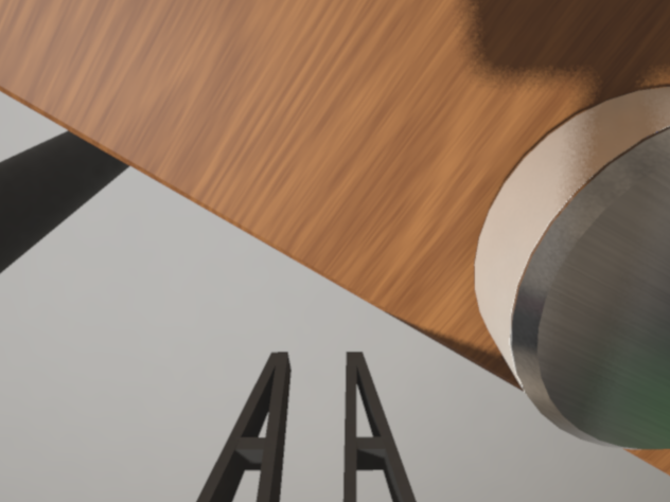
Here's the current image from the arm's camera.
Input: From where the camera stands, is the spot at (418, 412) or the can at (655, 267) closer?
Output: can at (655, 267)
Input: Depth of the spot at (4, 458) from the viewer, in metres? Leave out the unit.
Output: 1.372
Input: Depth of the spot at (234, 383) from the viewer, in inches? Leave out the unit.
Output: 51.7
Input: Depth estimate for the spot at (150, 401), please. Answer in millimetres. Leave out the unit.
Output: 1322
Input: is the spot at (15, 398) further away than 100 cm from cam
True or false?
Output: true
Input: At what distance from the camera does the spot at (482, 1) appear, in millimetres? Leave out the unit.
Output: 107
